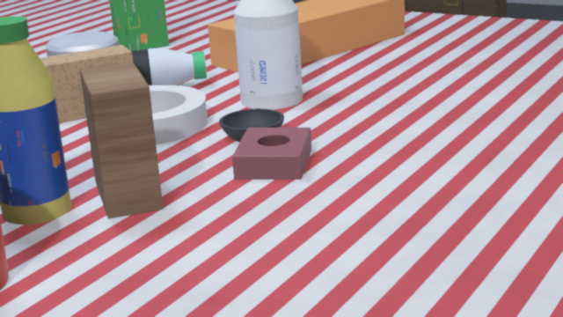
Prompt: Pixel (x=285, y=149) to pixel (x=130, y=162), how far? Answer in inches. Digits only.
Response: 5

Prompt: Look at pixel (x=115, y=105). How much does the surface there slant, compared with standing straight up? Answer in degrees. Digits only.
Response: 0

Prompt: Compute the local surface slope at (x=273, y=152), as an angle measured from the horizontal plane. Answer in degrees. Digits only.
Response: 2

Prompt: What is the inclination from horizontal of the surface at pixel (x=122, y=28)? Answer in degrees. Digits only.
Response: 90

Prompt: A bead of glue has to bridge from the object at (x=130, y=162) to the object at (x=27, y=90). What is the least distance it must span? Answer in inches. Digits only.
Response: 1

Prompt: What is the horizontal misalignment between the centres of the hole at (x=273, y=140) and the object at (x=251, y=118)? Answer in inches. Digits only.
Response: 3

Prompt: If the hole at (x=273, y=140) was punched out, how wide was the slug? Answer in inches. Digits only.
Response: 1

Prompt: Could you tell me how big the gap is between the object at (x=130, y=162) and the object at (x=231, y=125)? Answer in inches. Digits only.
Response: 4

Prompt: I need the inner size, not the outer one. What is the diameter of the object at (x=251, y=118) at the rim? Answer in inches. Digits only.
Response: 2

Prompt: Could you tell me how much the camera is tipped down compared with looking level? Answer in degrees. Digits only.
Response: 21

